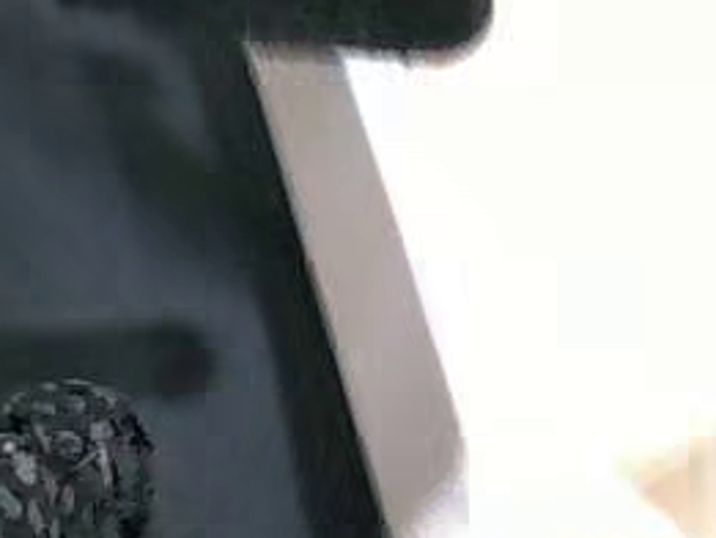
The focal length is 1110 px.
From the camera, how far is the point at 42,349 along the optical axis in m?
0.20

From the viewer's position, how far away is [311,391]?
0.693 ft

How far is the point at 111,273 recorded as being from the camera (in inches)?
8.53

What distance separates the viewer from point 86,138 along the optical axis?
9.30 inches

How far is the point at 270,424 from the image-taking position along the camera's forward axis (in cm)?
20.4

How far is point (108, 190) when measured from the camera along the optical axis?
22.9 cm

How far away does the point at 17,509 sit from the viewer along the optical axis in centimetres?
7.6

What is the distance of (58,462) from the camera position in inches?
3.31
